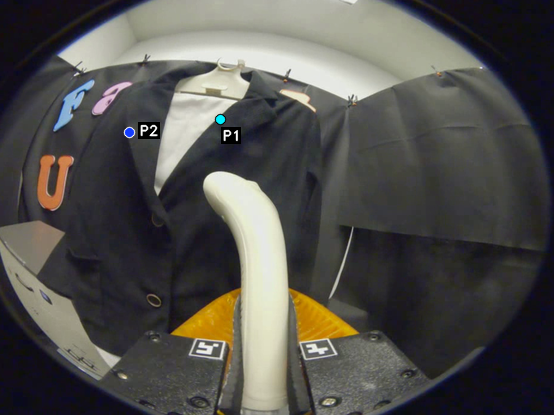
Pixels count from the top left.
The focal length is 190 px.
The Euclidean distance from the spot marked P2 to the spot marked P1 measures 13.0 centimeters.
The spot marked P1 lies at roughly 23.1 centimeters from the camera.
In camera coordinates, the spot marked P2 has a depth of 18.1 centimeters.
